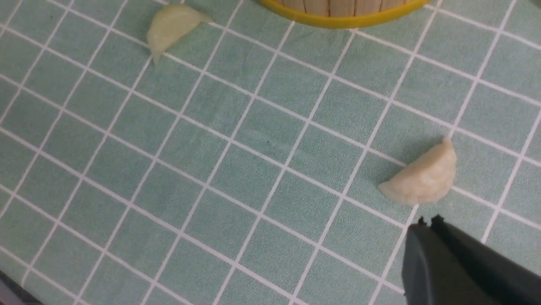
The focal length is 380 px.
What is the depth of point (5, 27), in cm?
34.3
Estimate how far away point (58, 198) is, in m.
0.303
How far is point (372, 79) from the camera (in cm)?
28.7
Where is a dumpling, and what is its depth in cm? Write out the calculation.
Position in the image: (419, 185)
Endpoints: (396, 202), (456, 158)
Apparent size = √((456 − 396)² + (202 − 158)²) = 74 px
True size ≈ 4.8 cm
Depth = focal length × true size / apparent size = 380 × 4.8 / 74 = 24.6 cm
